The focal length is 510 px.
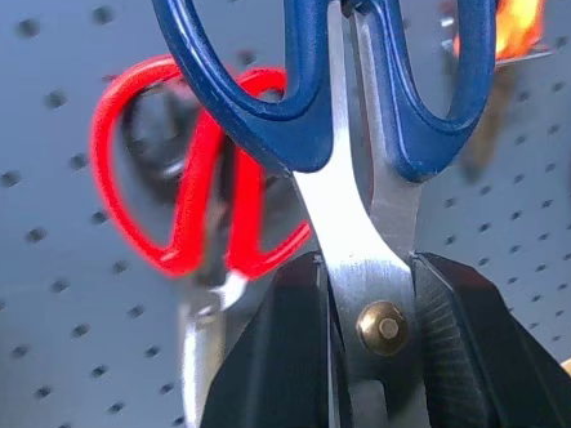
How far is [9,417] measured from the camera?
228 millimetres

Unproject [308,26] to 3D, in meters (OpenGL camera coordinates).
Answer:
(0.005, 0.036, -0.097)

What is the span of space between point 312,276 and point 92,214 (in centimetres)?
14.2

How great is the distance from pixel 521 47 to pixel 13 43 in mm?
206

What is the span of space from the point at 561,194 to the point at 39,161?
0.270 meters

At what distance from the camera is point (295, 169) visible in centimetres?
9.1

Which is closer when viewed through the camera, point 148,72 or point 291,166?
point 291,166

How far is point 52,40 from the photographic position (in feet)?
0.583

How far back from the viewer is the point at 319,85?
9.4 cm

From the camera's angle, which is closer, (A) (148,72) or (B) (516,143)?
(A) (148,72)

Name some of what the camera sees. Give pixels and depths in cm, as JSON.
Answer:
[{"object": "blue scissors", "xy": [342, 53], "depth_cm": 10.1}]

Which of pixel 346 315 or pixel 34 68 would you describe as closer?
pixel 346 315

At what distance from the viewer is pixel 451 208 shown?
0.261 metres

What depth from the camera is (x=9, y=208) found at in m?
0.193

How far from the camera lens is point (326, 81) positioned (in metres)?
0.096

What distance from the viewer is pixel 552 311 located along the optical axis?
33.0cm

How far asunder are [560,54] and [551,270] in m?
0.137

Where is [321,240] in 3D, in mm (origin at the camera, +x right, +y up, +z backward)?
(7, -5, -90)
